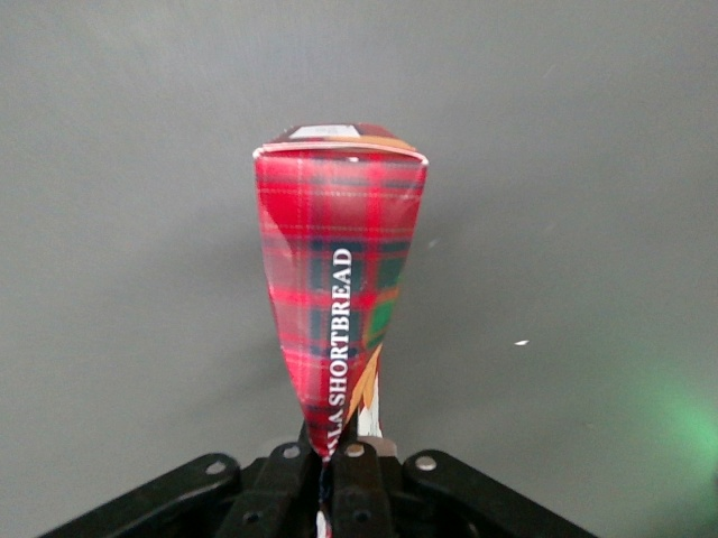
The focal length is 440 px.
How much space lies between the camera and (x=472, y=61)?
25.4cm

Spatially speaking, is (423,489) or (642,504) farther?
(642,504)

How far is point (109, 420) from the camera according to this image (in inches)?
11.69

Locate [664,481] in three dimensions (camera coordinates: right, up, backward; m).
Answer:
(0.284, -0.194, -0.407)

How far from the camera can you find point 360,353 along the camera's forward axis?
0.11m

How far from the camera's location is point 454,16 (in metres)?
0.24

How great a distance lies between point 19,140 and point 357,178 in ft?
0.77

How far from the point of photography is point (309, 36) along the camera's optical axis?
0.24m

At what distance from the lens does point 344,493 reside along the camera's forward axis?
0.302 feet

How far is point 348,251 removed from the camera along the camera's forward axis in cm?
10.1

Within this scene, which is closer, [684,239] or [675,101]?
[675,101]

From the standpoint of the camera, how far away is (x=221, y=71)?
0.774ft

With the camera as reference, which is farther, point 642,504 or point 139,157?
point 642,504

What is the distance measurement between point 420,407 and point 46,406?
10.18 inches

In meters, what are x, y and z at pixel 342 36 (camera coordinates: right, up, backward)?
(-0.011, 0.132, -0.239)

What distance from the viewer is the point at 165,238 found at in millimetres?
261

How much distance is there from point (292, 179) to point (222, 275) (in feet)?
0.64

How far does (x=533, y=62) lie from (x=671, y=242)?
173 millimetres

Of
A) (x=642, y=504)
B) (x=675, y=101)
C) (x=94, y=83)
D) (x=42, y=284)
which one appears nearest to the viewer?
(x=94, y=83)

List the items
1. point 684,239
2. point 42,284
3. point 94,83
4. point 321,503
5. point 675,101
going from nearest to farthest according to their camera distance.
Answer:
point 321,503
point 94,83
point 42,284
point 675,101
point 684,239

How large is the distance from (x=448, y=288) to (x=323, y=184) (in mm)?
220

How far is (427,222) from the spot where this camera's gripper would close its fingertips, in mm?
158

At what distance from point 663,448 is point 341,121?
0.40 m

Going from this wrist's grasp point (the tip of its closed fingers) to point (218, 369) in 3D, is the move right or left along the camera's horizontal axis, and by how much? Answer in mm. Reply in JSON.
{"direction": "left", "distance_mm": 86}

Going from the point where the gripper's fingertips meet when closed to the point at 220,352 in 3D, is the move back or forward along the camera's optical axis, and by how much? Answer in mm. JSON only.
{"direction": "forward", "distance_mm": 129}

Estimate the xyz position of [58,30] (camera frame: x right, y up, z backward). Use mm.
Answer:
(-153, 123, -219)

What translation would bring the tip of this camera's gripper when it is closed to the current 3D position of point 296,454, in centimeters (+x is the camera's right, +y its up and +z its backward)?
(-0.5, 0.5, 4.9)
